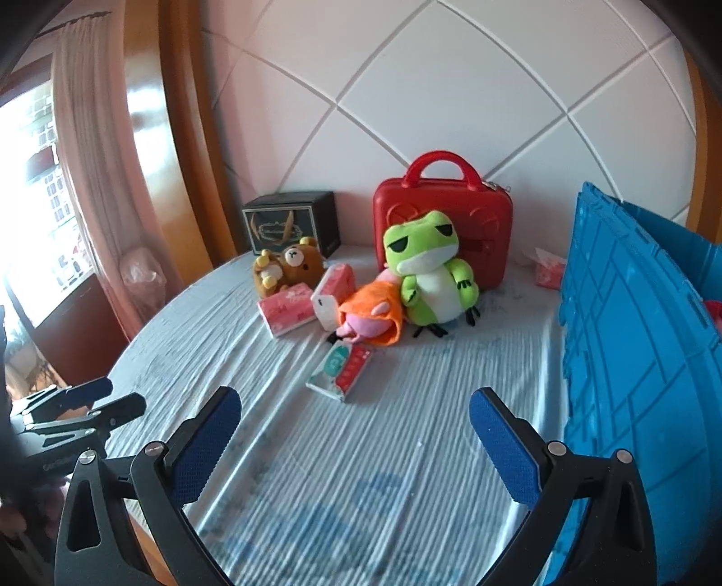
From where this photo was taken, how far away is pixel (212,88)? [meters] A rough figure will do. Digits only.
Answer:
0.62
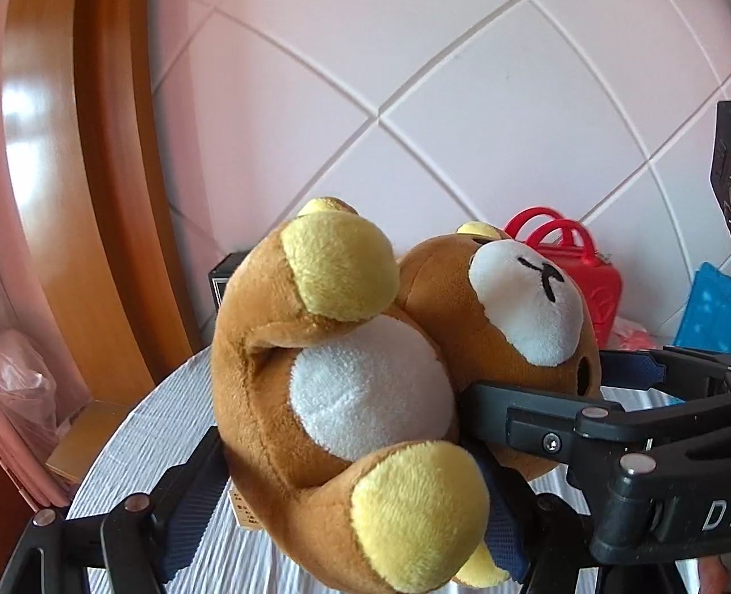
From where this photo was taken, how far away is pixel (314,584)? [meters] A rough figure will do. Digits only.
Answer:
0.28
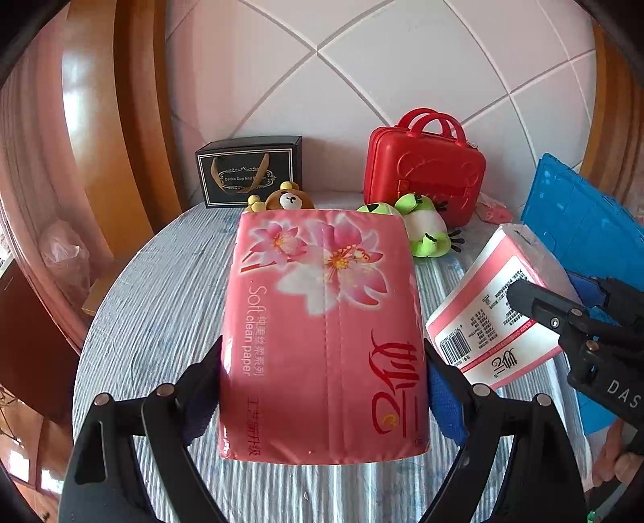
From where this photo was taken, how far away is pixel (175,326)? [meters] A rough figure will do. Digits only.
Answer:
0.36
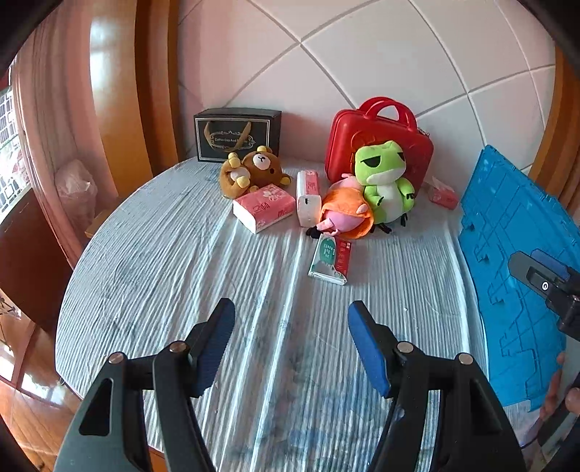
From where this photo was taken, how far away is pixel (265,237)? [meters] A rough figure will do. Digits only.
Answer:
0.47
